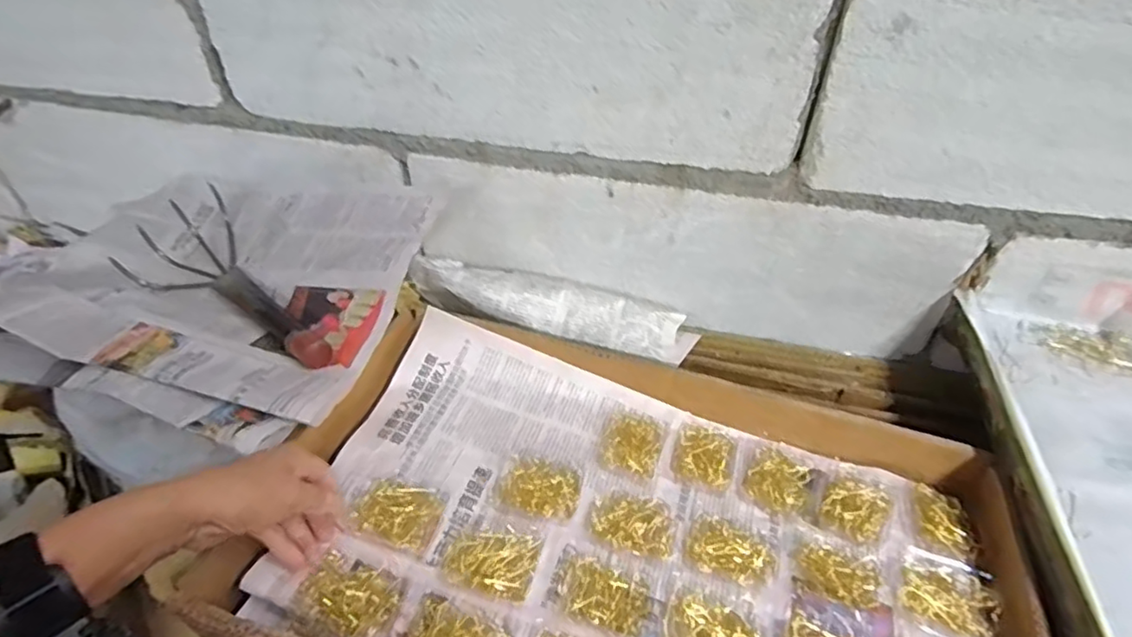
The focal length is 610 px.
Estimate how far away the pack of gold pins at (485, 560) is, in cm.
47.2
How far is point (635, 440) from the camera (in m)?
0.558
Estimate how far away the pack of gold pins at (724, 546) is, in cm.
49.8
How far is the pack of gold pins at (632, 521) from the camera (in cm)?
50.7
